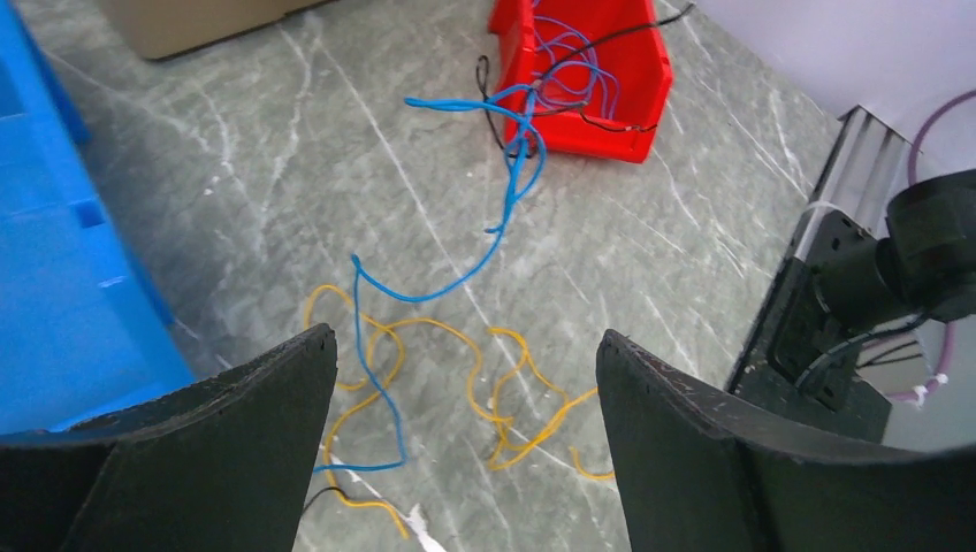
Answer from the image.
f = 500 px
1. In a horizontally flipped print of this photo, which half, right or left, should you tell a friend to check for the part of the tan toolbox seen at column 164, row 28?
right
2. Which half of the photo should I crop off to keep the part of the blue bin seen at column 90, row 355, left or right?
right
